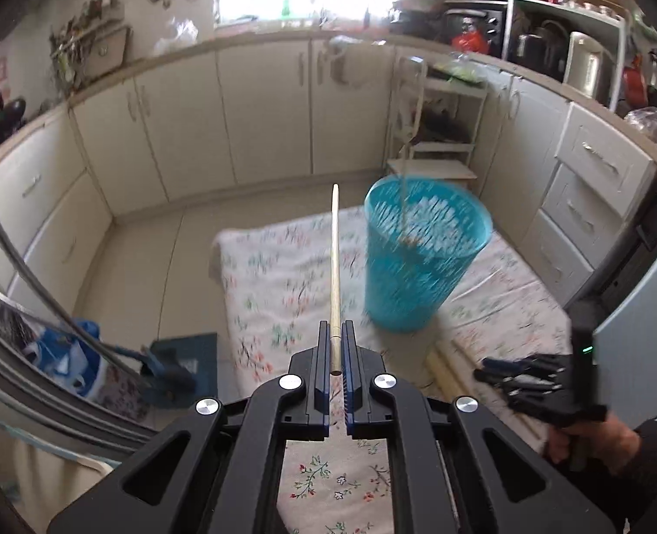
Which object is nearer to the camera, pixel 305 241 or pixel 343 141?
pixel 305 241

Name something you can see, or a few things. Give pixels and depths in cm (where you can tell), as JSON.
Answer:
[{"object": "worktop", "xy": [264, 283], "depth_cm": 37.6}, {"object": "teal basket", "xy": [424, 257], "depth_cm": 22.4}, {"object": "chopstick", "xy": [334, 257]}]

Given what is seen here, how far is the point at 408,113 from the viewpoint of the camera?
1002 millimetres

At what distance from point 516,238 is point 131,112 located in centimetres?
176.5

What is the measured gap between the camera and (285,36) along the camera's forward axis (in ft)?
2.45

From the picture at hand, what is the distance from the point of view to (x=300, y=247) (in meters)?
0.43

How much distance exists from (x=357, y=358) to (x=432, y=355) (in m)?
0.25

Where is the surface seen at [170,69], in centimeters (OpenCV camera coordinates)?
(-64.0, -78.9, 70.9)

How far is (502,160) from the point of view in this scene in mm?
911

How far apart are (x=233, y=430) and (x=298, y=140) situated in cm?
123.7

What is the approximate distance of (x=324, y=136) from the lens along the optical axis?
3.710ft

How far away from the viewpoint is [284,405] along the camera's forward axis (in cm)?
7.3

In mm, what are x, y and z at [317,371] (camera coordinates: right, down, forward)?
(-4, 38, 92)

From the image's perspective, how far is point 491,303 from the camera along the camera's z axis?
1.155 ft

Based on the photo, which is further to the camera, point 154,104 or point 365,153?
point 365,153

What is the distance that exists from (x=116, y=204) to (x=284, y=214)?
0.94 metres

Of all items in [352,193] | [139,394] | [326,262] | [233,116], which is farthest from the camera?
[352,193]

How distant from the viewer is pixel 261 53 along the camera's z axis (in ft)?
2.56
